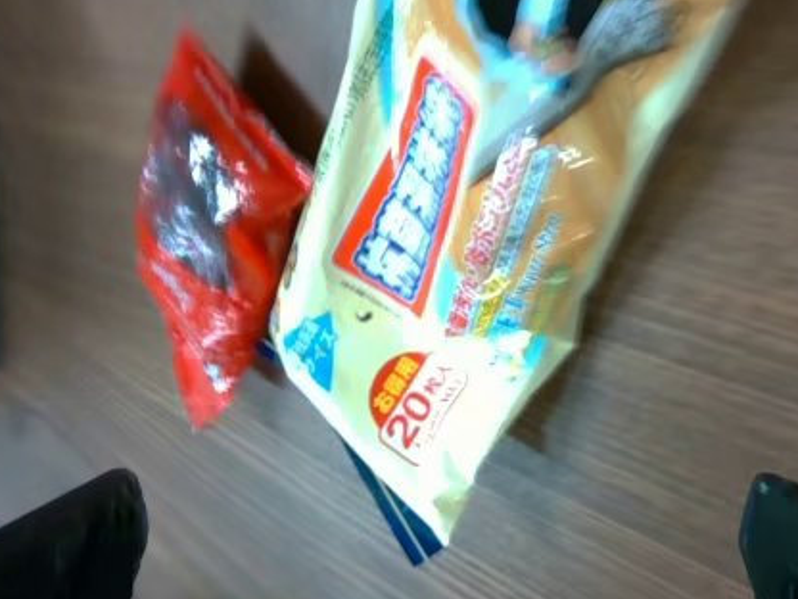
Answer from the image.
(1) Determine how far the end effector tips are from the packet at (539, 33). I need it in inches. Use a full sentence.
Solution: From the end effector fingertips to the packet at (539, 33) it is 4.4 in.
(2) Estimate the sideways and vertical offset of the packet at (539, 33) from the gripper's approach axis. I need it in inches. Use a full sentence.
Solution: The alignment correction needed for the packet at (539, 33) in the tool frame is 0.9 in right and 2.4 in up.
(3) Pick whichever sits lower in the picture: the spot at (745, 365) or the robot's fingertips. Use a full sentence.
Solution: In the picture, the robot's fingertips appear lower than the spot at (745, 365).
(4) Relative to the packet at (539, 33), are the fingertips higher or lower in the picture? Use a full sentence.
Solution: The fingertips are lower in the picture.
